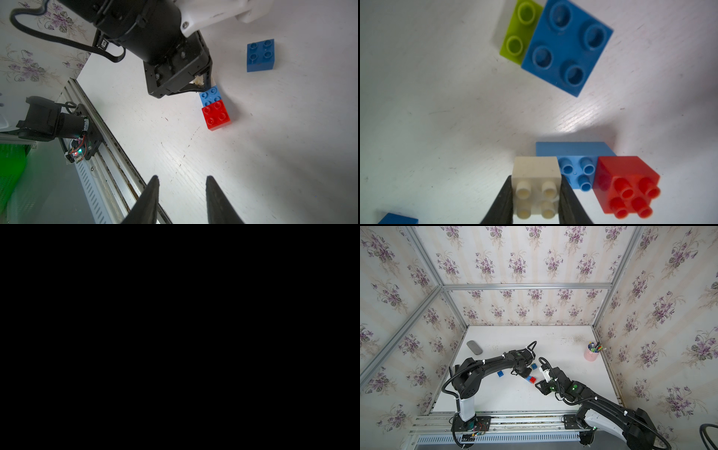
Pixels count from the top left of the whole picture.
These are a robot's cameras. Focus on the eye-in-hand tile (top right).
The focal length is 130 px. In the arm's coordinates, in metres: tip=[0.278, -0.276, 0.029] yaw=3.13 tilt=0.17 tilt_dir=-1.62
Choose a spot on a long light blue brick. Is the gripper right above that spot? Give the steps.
Long light blue brick: pixel (573, 150)
Spot straight below the gripper: (537, 181)
Offset right in the image: about 0.028 m
Offset up in the image: about 0.018 m
Image right, in the arm's axes = (cos(yaw), sin(yaw)) = (cos(3.13), sin(3.13)) = (-1.000, 0.012)
Image up, in the arm's axes = (-sin(yaw), cos(yaw)) = (-0.012, -1.000)
Move = offset right * image right + offset up * image up = 0.028 * (-1.000, 0.012) + 0.018 * (-0.012, -1.000) = (-0.028, -0.018) m
Goal = tip + move = (0.278, -0.276) + (-0.028, -0.018) = (0.250, -0.294) m
Distance to move = sqrt((-0.028)^2 + (-0.018)^2) = 0.033 m
Lined up (within 0.02 m)? 0.033 >= 0.02, so no
